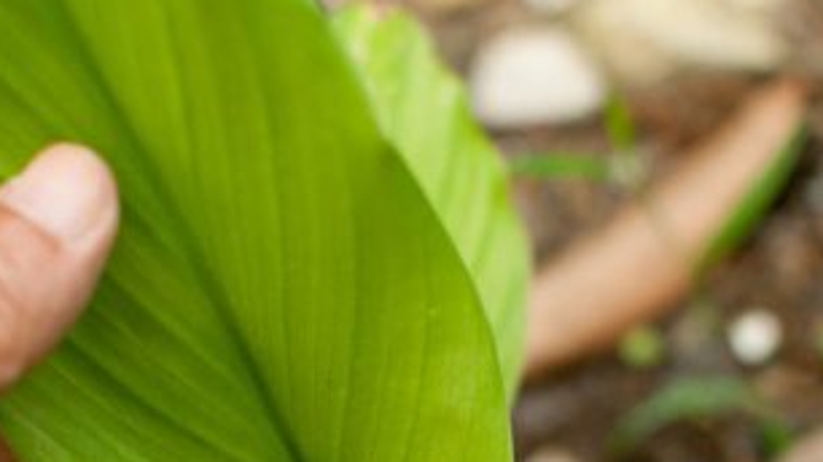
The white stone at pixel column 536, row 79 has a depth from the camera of 70 centimeters.
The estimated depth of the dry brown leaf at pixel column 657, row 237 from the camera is 66 centimeters.
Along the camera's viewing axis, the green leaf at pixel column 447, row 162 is 52 centimeters out.
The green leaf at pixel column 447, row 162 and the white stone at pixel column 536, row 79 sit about 19 centimeters from each other.
